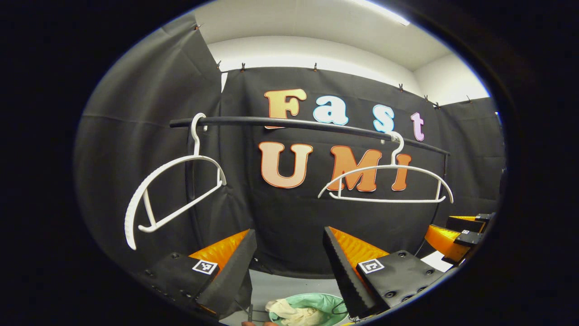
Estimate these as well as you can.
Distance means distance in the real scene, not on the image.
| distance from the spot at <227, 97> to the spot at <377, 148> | 1196 mm |
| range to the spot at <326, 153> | 915 mm |
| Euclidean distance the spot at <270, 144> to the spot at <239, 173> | 333 mm |
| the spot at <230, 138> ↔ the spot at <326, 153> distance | 672 mm |
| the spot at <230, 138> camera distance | 951 mm |
